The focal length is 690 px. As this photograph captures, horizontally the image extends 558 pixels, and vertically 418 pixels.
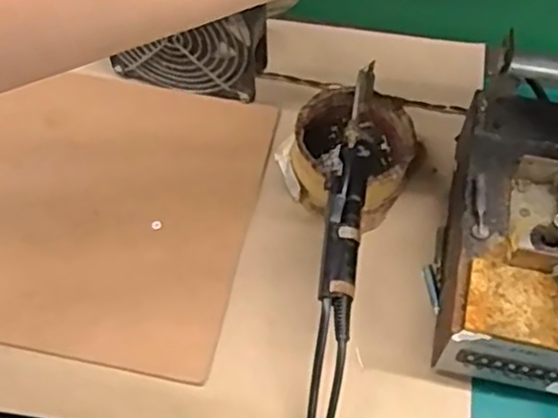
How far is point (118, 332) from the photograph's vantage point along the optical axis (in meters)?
0.445

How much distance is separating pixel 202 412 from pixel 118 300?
0.093 metres

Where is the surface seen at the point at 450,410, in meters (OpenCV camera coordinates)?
(0.104, 0.122, 0.415)

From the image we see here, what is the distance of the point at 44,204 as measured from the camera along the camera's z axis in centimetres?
49.5

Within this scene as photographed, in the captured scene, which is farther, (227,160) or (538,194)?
(227,160)

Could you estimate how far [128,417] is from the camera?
1.405 ft

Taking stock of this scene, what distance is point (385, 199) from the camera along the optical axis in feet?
1.618

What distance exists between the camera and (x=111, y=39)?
1.040ft

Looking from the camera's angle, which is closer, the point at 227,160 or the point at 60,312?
the point at 60,312

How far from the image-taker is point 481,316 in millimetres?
369

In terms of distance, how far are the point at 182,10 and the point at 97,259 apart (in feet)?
0.727

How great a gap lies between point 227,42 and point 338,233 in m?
0.187

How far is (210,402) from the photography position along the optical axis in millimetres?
425

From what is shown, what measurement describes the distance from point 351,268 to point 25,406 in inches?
8.74

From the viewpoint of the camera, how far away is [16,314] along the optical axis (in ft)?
1.480

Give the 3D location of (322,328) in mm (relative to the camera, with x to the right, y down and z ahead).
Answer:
(26, 71, 408)

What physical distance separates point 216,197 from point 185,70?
105mm

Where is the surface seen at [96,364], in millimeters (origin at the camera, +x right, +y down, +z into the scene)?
(-114, 98, 434)

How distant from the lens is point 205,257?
0.470m

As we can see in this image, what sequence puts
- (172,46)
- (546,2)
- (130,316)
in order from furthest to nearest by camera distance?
(546,2)
(172,46)
(130,316)

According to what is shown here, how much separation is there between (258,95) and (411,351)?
231mm

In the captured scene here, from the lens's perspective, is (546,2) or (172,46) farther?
(546,2)

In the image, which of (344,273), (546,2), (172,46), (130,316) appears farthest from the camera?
(546,2)
